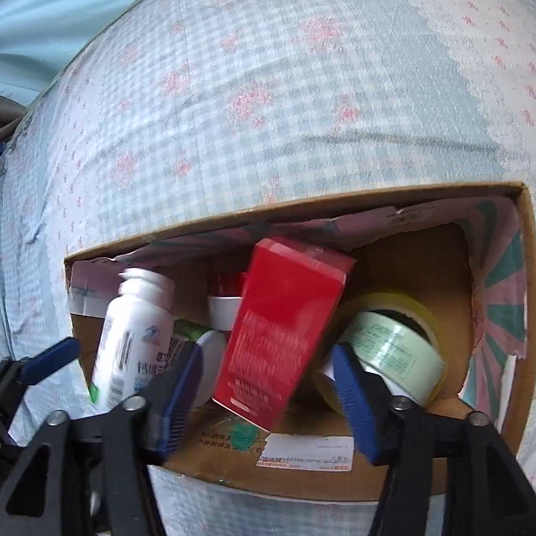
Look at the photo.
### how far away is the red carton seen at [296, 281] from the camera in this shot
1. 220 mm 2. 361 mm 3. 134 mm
3

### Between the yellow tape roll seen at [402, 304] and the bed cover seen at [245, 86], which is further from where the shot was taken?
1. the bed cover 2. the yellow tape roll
1

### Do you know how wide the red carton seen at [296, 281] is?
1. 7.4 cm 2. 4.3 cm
2

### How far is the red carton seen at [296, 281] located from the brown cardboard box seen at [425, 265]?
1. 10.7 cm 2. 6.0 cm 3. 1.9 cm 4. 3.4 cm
1

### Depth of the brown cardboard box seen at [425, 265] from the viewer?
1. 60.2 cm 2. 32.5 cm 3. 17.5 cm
3

